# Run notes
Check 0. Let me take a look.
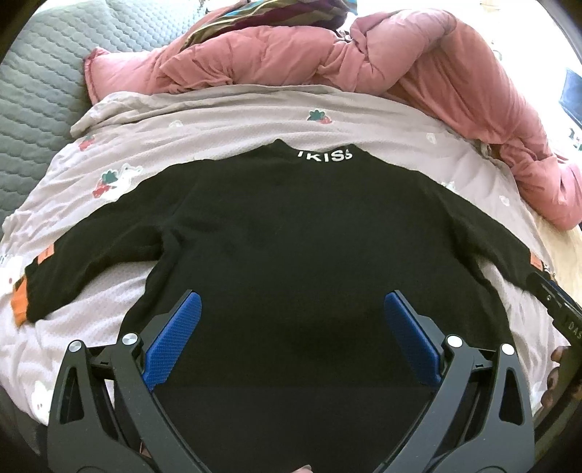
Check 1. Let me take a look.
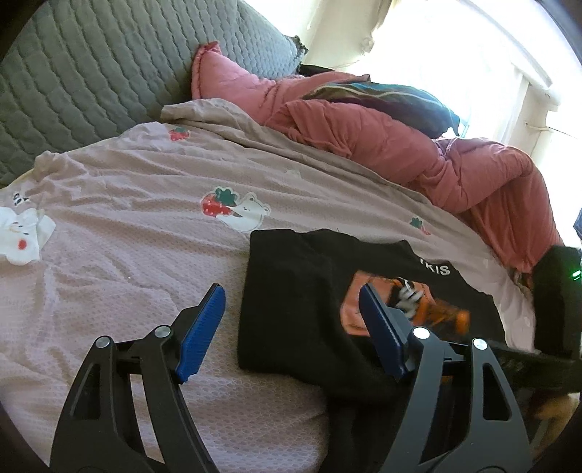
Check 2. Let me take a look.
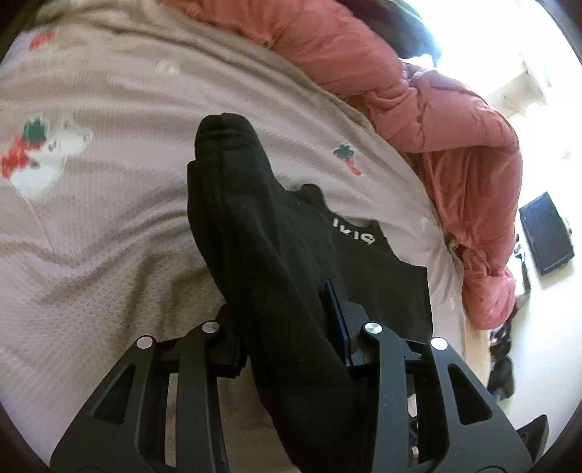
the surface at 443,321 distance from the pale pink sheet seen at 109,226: 0.59 m
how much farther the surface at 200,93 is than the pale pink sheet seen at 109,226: 0.10 m
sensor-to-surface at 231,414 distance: 0.11 m
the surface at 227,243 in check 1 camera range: 0.24 m
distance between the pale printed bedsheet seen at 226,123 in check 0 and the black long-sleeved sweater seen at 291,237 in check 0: 0.30 m
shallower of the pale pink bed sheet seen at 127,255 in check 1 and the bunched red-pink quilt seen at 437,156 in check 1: the pale pink bed sheet
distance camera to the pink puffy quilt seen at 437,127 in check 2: 0.38 m
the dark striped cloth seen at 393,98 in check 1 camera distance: 0.53 m
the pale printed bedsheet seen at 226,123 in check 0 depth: 0.39 m
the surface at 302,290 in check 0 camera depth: 0.19 m
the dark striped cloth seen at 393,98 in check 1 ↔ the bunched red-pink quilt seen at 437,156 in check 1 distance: 0.21 m
